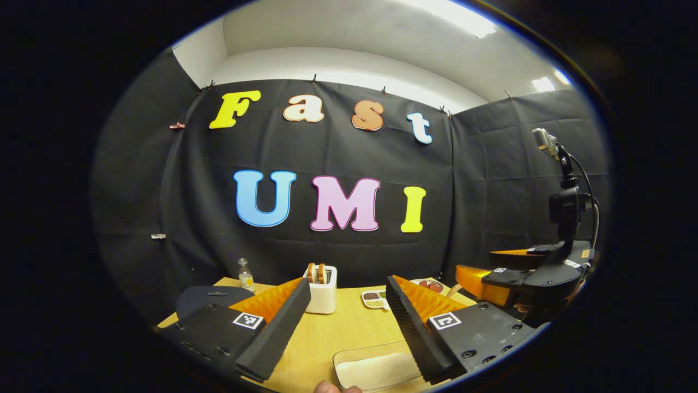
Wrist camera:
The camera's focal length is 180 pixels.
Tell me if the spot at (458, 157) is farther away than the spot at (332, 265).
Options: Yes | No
Yes
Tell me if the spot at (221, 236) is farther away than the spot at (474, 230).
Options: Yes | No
No
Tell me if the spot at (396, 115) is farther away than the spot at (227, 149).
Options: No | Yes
Yes
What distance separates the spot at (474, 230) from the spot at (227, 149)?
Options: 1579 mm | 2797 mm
1579 mm
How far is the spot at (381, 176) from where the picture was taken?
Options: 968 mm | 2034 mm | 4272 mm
968 mm
